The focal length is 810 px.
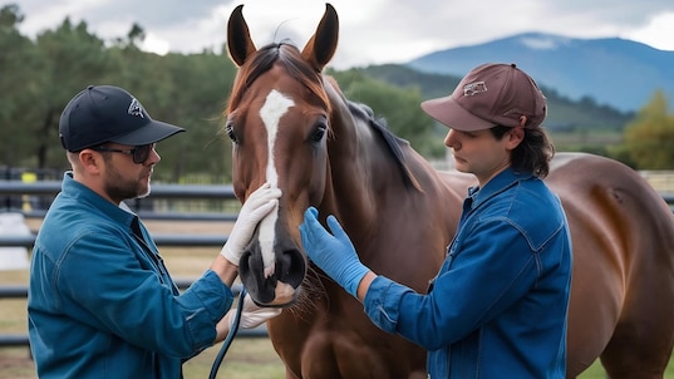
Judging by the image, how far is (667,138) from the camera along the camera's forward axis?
2024 inches

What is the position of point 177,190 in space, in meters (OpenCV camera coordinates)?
(-1.05, 0.00, 5.28)

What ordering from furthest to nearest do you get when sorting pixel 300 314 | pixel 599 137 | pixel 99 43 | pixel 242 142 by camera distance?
pixel 99 43 > pixel 599 137 > pixel 300 314 > pixel 242 142

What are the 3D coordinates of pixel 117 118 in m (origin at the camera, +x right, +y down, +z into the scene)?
(-0.58, -0.19, 2.11)

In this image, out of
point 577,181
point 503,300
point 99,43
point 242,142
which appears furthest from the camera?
point 99,43

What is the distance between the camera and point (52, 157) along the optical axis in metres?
45.8

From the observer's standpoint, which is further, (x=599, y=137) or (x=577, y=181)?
(x=599, y=137)

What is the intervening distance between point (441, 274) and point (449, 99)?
0.46 meters

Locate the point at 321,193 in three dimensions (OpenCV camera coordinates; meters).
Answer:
(-0.05, 0.01, 2.49)

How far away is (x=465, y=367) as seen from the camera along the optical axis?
2.07 metres

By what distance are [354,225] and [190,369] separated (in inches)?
150

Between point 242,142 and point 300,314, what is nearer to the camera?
point 242,142

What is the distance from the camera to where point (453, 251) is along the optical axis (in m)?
2.10

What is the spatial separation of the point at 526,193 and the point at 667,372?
5.04 m

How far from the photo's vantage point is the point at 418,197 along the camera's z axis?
2.97 metres

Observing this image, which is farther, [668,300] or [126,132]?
[668,300]

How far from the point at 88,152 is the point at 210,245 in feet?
10.8

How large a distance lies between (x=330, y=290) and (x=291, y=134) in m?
0.68

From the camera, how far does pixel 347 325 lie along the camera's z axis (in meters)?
2.77

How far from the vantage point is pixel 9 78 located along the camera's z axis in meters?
43.0

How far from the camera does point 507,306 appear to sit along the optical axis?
6.47 ft

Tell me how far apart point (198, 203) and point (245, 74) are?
2178 centimetres

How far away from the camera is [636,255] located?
4055mm
